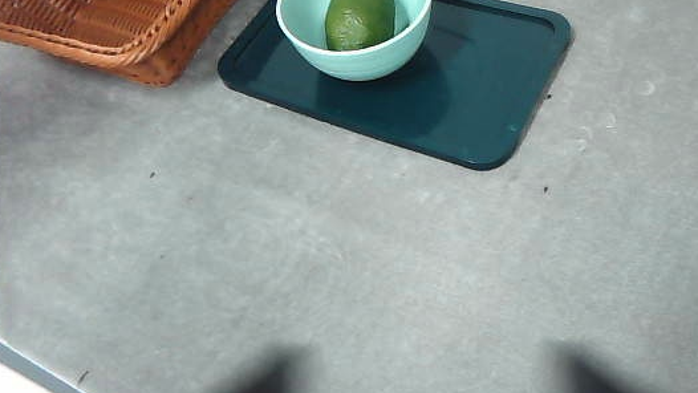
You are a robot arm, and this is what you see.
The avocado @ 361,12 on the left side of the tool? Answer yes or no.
yes
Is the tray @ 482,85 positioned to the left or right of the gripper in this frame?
right
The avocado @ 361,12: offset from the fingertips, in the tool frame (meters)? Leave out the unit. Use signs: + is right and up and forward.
-0.049, 0.052, 0.374
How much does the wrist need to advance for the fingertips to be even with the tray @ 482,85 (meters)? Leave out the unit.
0.372
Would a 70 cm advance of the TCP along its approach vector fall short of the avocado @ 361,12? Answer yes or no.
no
